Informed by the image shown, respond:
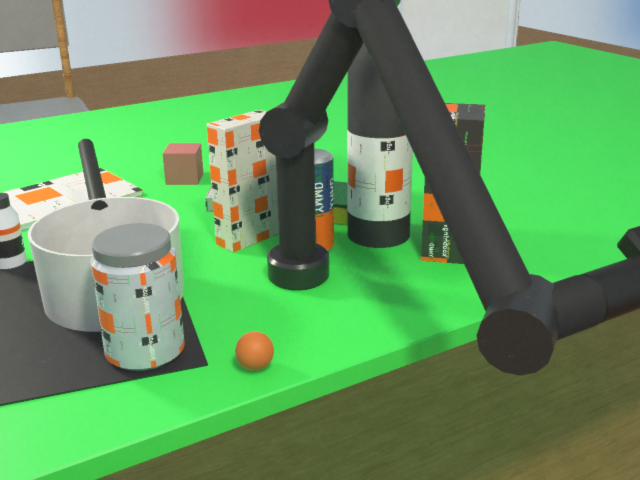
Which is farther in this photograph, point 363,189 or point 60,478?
point 363,189

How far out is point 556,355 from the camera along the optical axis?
2043 mm

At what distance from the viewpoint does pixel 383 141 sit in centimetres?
100.5

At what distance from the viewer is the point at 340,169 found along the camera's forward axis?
1.356m

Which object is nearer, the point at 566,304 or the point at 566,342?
the point at 566,304

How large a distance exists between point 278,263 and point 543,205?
0.466m

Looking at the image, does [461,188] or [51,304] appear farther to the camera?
[51,304]

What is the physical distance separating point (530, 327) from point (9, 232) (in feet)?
2.278

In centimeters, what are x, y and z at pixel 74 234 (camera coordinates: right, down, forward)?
(-30.6, -0.7, 98.0)

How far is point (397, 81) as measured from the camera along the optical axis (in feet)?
2.425

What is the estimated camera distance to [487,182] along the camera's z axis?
4.229ft

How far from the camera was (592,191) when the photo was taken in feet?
4.088

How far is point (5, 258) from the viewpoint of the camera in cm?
101.7

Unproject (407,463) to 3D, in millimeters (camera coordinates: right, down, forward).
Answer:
(187, 477, 1677)

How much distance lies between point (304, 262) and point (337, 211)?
19.6 cm

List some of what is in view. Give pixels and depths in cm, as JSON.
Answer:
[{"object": "block", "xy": [183, 163], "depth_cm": 128.4}, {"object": "bottle", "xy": [375, 162], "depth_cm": 101.8}]

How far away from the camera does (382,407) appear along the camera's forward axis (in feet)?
6.085

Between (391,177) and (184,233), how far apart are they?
311 mm
